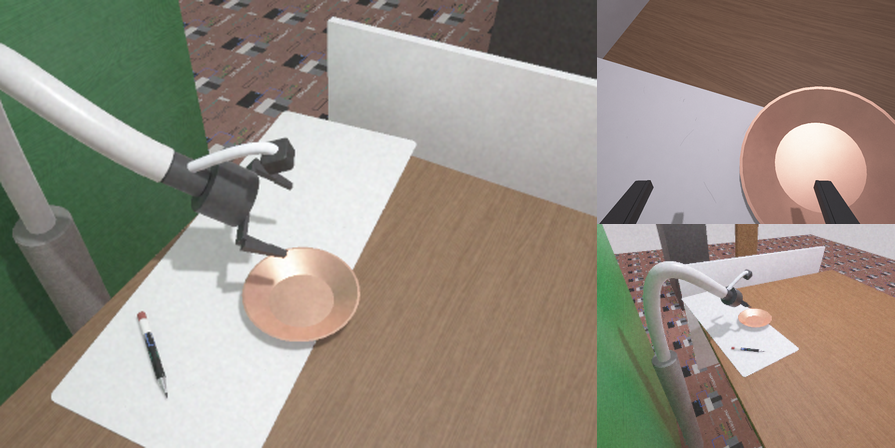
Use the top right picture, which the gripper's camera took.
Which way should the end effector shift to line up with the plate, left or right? right
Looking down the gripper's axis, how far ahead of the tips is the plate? 7.0cm
